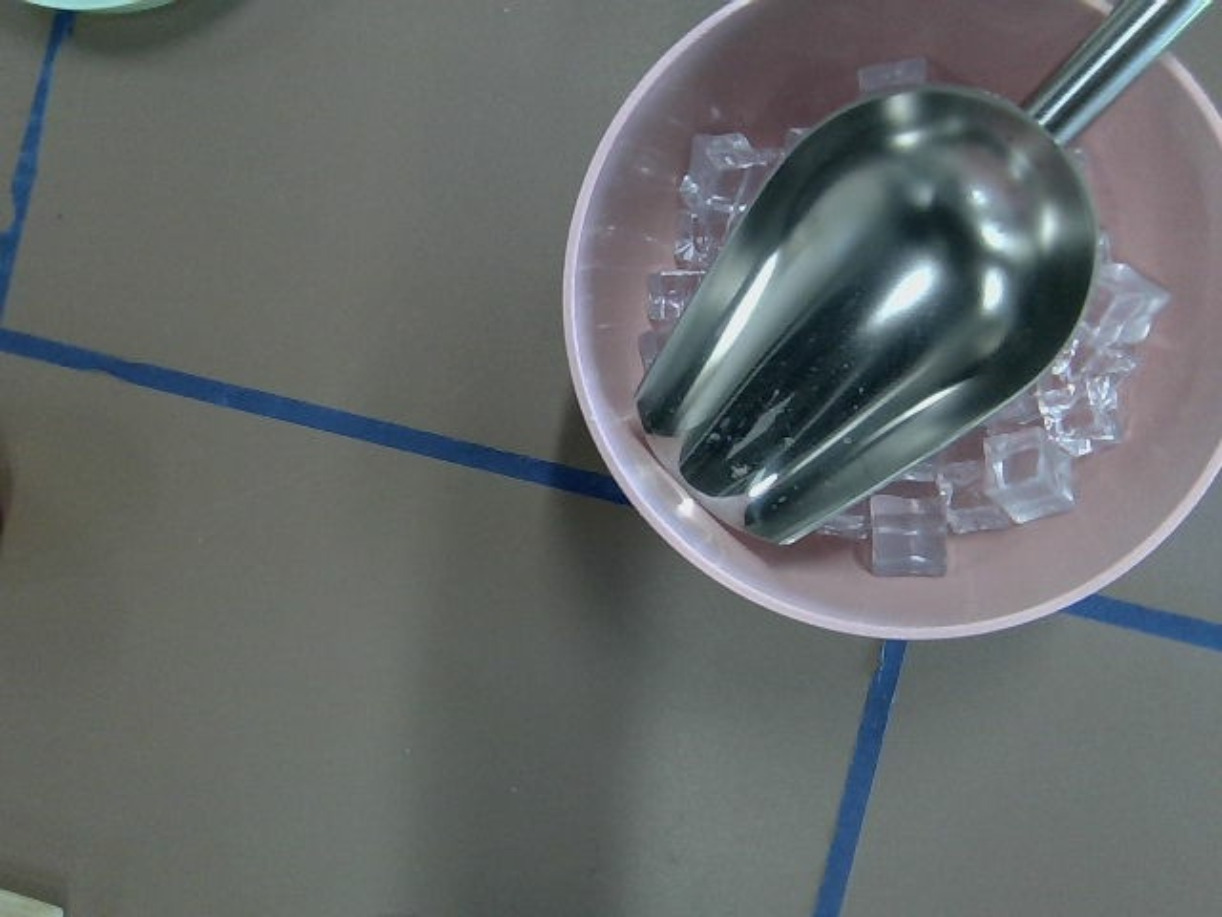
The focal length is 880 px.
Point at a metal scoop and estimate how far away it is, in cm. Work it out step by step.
Pixel: (898, 285)
Edges: (805, 140), (1068, 337)
Size in the image = sqrt((1068 - 805)^2 + (337 - 140)^2) = 329 px
Actual size: about 9.5 cm
Depth = focal length * actual size / size in the image = 880 * 9.5 / 329 = 25.4 cm
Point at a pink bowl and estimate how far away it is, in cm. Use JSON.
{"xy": [760, 67], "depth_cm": 29.6}
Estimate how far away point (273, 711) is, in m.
0.37
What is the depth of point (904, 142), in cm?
25.3
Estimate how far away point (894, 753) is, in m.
0.35
